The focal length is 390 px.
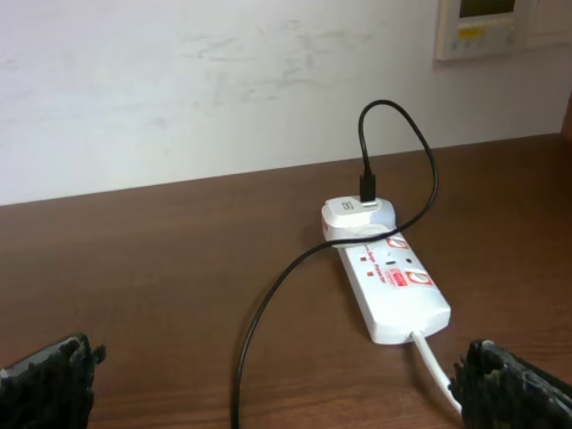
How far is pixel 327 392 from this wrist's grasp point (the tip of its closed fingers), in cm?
20.7

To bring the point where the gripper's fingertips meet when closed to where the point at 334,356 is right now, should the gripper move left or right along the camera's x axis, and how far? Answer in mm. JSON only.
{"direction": "right", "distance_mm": 39}

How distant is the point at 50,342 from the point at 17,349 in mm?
28

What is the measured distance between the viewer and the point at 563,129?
0.667 meters

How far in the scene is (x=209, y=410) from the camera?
27.2 cm

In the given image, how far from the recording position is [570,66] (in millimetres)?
615

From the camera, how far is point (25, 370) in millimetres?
72

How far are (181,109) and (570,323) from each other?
520 mm

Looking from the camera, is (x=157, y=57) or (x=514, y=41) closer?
(x=157, y=57)

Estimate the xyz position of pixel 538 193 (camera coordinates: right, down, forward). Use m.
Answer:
(0.325, -0.027, 0.500)

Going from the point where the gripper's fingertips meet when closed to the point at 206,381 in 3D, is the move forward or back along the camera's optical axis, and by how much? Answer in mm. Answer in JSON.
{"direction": "forward", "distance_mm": 198}

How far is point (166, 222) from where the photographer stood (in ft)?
1.691

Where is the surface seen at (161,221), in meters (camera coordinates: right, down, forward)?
(-0.167, 0.009, 0.516)

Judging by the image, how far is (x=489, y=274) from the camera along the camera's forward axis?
373 mm

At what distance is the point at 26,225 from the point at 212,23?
385 mm

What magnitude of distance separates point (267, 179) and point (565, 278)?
0.394 metres

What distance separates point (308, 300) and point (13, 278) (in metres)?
0.338

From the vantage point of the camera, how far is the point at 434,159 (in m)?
0.601

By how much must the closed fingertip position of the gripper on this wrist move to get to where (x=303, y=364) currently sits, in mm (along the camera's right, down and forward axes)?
(15, 81, 206)

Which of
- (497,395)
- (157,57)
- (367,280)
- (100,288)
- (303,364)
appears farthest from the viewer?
(157,57)

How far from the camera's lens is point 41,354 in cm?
7.8

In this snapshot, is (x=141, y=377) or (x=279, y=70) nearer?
(x=141, y=377)

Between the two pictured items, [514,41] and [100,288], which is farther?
[514,41]

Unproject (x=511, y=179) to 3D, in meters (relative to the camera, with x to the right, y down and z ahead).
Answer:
(0.316, -0.049, 0.542)

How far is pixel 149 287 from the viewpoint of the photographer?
0.397 meters

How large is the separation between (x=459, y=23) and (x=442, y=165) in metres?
0.203

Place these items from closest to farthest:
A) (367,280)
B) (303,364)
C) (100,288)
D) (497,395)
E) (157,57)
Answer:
(497,395) < (303,364) < (367,280) < (100,288) < (157,57)
